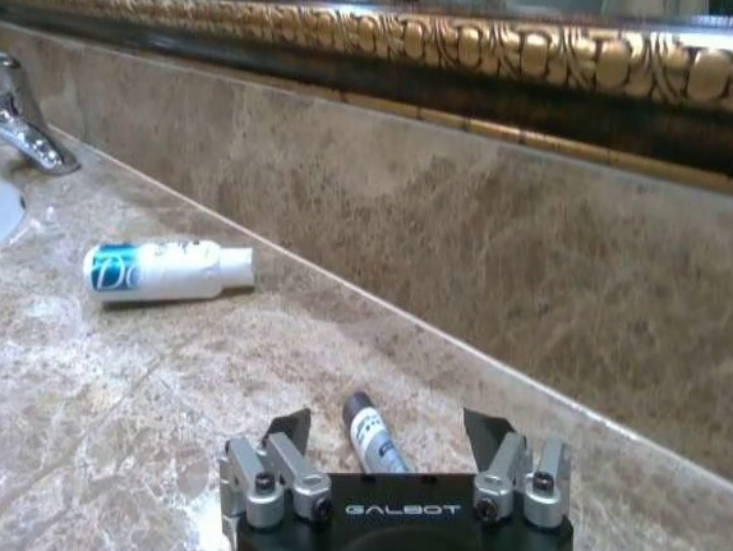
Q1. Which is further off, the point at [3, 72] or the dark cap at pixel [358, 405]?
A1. The point at [3, 72].

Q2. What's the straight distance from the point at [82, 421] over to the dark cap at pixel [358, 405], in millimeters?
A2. 189 mm.

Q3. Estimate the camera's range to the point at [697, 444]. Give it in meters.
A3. 0.230 m.

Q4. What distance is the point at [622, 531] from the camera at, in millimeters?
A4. 214 mm.

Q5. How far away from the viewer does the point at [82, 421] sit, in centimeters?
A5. 27.7 cm.

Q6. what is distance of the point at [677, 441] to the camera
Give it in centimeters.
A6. 23.6 cm.

